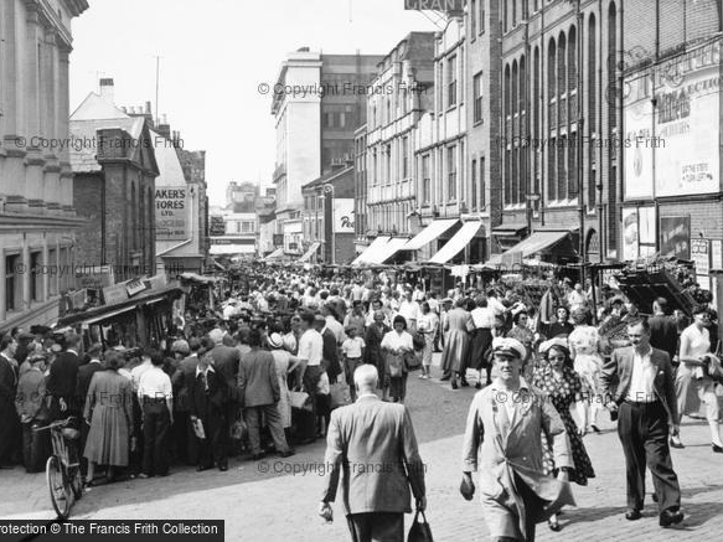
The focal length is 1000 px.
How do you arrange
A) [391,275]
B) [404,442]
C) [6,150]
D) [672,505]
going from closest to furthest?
[404,442] → [672,505] → [6,150] → [391,275]

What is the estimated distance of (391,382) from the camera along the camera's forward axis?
15646 mm

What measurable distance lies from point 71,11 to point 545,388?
2013cm

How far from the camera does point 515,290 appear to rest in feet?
86.0

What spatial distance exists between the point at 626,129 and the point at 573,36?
20.2 ft

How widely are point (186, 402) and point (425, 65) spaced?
4899 cm

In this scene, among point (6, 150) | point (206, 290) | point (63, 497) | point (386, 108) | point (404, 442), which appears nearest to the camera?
point (404, 442)

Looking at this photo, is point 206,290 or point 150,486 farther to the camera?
point 206,290

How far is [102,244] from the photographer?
3669cm

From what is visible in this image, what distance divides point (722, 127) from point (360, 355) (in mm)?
9936

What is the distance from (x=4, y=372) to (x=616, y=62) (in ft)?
67.2

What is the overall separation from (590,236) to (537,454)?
23873mm

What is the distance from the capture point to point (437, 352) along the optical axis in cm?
2572

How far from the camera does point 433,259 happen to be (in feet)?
126

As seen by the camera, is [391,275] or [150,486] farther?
[391,275]

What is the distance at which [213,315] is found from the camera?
991 inches

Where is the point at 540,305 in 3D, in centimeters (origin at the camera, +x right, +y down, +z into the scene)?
(416, 81, 2346)

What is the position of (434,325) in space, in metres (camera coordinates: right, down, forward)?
(1.50, 1.12, 20.60)

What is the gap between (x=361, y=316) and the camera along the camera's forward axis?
19020 millimetres

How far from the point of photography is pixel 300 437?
46.1 ft

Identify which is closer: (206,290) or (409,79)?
(206,290)

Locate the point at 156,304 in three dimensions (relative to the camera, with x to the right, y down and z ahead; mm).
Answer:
(-3843, 629, 18769)

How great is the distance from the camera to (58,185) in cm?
2339
